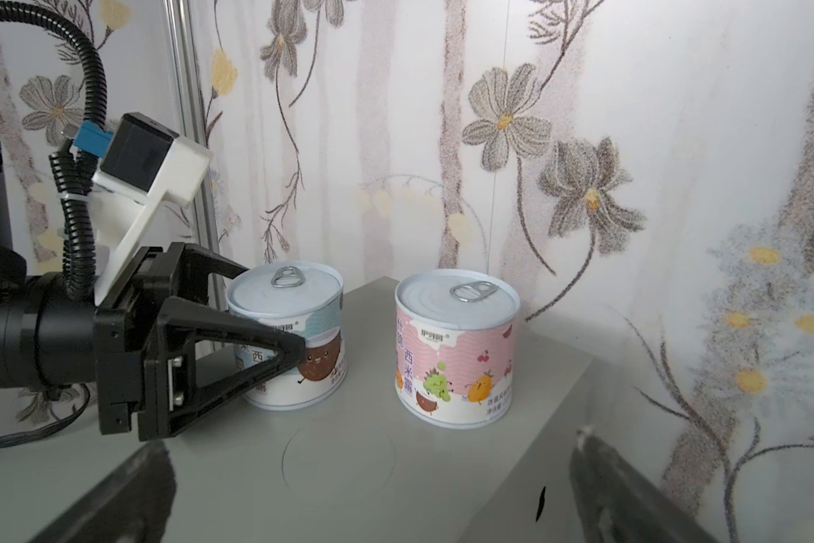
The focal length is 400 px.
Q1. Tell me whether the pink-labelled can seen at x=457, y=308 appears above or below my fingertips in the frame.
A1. above

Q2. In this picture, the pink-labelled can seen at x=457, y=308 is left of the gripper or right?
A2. right

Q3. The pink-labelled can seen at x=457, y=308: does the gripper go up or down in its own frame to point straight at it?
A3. down

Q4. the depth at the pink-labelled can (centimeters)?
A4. 23.7 centimeters

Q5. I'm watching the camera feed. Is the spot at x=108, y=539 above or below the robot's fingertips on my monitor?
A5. below

